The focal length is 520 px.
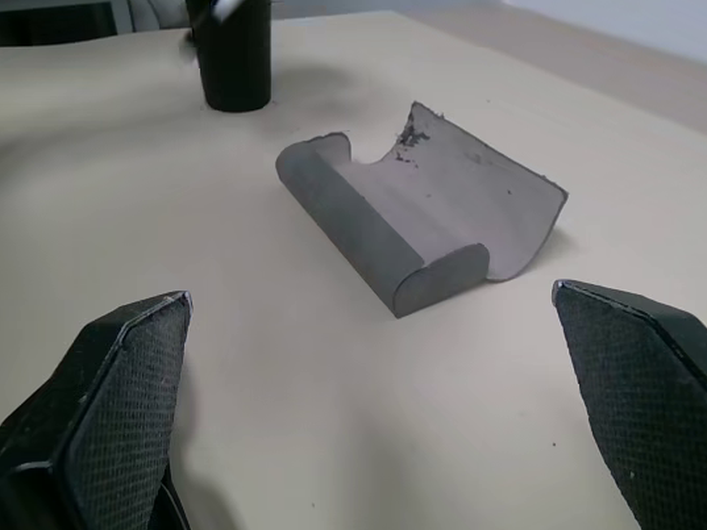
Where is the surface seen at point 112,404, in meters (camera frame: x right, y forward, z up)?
(-0.031, 0.064, -0.018)

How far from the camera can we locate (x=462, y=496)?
16.7 centimetres

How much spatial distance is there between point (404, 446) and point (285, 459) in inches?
1.67

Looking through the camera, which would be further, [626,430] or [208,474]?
[208,474]

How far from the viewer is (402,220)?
28.4 cm

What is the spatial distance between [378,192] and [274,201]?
0.206 feet

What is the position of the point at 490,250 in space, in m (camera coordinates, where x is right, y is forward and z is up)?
(0.069, 0.268, 0.007)

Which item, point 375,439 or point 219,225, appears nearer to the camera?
point 375,439

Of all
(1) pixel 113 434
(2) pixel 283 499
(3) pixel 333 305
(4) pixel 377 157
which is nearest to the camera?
(1) pixel 113 434

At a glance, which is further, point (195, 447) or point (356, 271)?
point (356, 271)

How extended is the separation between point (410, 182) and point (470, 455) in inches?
7.14

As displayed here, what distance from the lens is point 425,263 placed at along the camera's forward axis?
0.729 ft

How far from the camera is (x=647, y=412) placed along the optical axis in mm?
75

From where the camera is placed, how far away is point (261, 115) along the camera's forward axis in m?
0.419

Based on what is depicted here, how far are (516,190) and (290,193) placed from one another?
13.2 cm

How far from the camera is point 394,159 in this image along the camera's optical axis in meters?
0.339

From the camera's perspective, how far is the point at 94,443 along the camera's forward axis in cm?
6.0

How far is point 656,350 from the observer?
0.074 meters

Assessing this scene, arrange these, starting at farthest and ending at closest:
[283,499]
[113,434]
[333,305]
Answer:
[333,305] > [283,499] > [113,434]

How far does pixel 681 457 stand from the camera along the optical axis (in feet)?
0.221

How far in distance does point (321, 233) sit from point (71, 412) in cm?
23.6

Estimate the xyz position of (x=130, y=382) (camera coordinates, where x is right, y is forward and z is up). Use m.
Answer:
(-0.031, 0.070, -0.016)

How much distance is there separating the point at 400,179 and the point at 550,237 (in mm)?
94
